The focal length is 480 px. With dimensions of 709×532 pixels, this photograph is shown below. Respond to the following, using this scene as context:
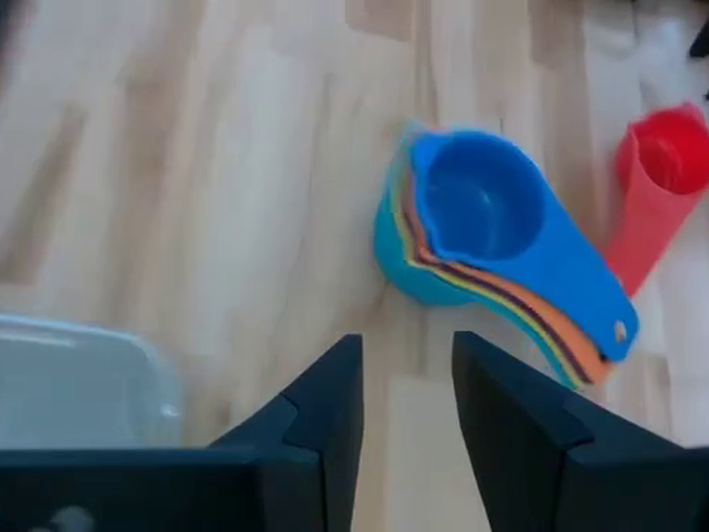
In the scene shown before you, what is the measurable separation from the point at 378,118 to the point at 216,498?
0.863ft

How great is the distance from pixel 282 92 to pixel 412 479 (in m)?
0.22

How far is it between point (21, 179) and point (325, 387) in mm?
223

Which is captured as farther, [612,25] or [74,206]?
[612,25]

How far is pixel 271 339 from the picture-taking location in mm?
234

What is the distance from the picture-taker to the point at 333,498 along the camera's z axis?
0.07 m

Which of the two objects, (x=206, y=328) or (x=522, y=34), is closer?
(x=206, y=328)

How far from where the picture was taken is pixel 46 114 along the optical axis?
0.24 metres

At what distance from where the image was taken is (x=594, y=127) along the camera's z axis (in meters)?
0.31

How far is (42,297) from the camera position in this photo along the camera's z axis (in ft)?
0.71

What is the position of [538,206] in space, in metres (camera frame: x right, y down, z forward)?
(0.085, -0.028, 0.219)

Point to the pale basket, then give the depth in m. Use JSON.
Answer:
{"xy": [19, 376], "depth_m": 0.202}

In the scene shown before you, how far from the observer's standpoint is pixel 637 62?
12.93 inches

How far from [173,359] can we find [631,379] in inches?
9.73

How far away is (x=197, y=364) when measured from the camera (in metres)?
0.22

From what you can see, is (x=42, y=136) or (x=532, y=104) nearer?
(x=42, y=136)

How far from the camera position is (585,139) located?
0.995ft

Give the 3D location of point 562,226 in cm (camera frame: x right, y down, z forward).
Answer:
(9.5, -1.8, 21.7)
